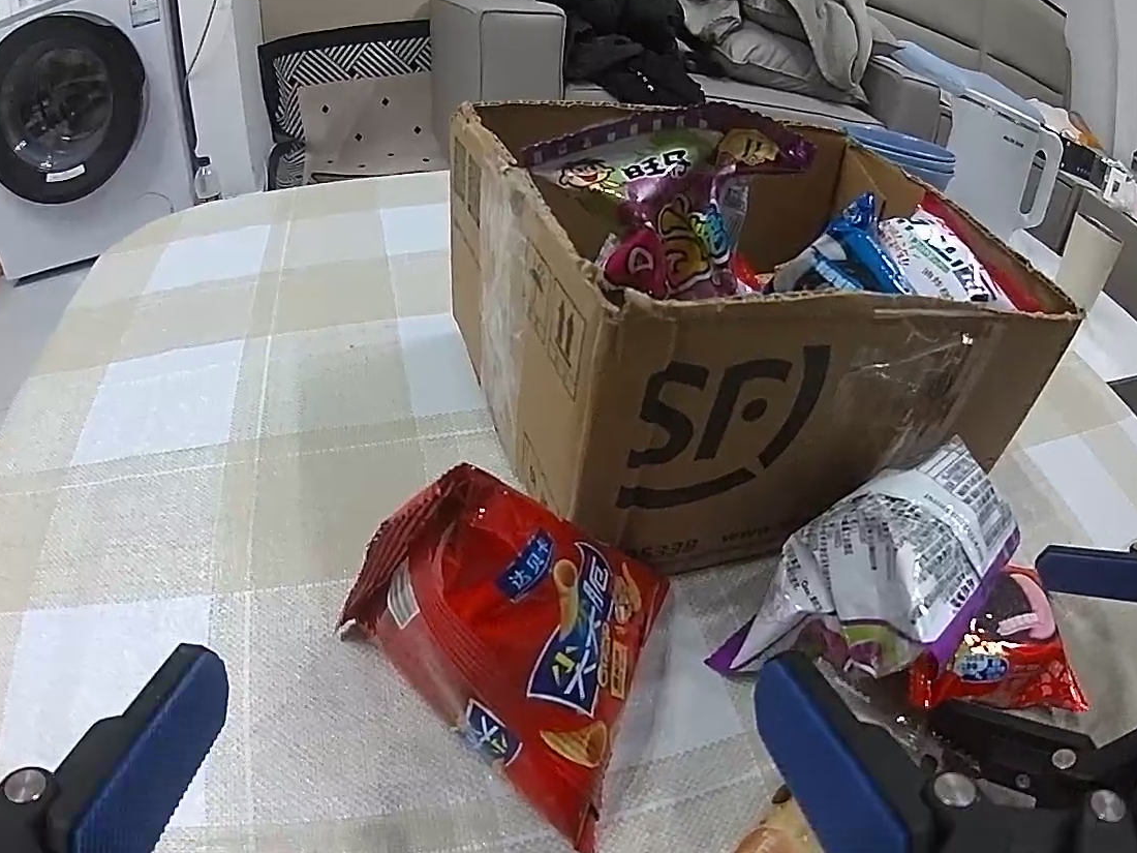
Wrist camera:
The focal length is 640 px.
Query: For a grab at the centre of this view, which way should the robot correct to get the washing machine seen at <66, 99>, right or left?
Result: Left.
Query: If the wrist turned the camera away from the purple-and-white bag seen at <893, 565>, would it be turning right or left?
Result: Left.
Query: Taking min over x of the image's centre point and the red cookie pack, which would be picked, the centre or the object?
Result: The centre.
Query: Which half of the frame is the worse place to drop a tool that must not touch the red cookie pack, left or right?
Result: Right.
